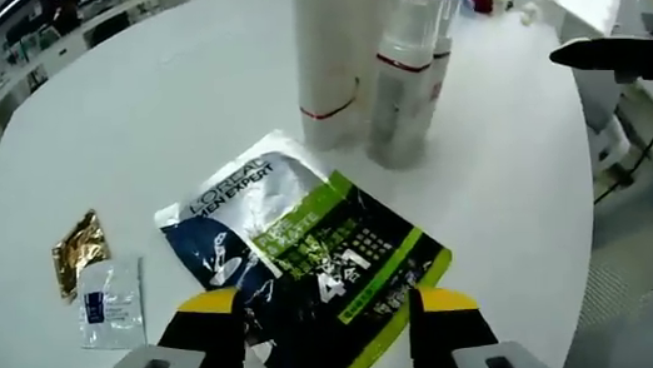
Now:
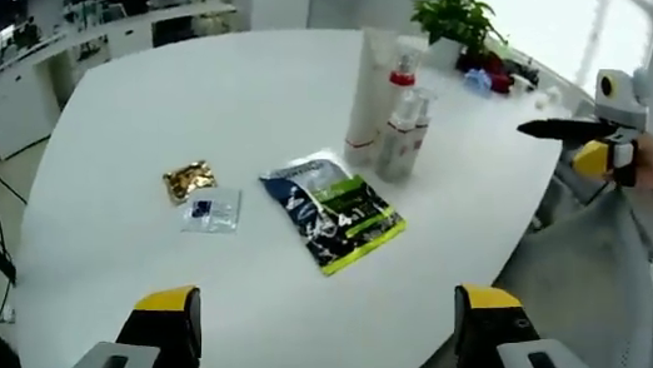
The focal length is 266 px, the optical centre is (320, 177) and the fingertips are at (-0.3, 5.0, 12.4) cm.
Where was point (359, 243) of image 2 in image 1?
[371, 330]
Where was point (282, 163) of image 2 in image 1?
[199, 186]
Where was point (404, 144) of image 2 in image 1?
[418, 94]
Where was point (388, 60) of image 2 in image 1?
out of view
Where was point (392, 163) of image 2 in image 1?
[398, 134]
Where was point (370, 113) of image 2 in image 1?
[336, 46]
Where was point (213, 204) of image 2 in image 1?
[106, 296]
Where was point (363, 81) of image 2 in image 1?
out of view
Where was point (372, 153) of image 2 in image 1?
[354, 120]
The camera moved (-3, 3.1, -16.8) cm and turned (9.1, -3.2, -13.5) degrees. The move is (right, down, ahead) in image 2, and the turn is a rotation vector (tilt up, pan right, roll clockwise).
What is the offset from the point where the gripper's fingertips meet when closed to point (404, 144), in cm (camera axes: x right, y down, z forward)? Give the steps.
Same point in image 1: (418, 94)
Lens distortion: small
Without the rotation = (418, 94) rotated by (-9.1, 3.2, 13.5) degrees = (444, 163)
Parallax in x = 444 − 404 = 40 px
Pixels from centre = 444 − 320 = 124 px
Depth = (focal length × move right − pixels from centre × move ahead) ÷ parallax = (266 × (-3) − 124 × (-16.8)) ÷ 40 = (-798 − (-2083.2)) ÷ 40 = 1285.2 ÷ 40 = 32.1 cm
Right of the camera ≈ 10.6 cm
Down from the camera ≈ -4.1 cm
Offset = (right, down, depth) − fingertips = (10.6, -4.1, 32.1) − (-0.3, 5.0, 12.4) = (10.9, -9.1, 19.7) cm
Between the fingers? no
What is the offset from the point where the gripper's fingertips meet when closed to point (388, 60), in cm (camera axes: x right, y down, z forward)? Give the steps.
Same point in image 1: out of view, so can't triangulate
Depth ≈ 28.5 cm
Right of the camera ≈ 8.0 cm
Down from the camera ≈ -13.7 cm
Offset = (right, down, depth) − fingertips = (8.0, -13.7, 28.5) − (-0.3, 5.0, 12.4) = (8.3, -18.7, 16.1) cm
Between the fingers? no
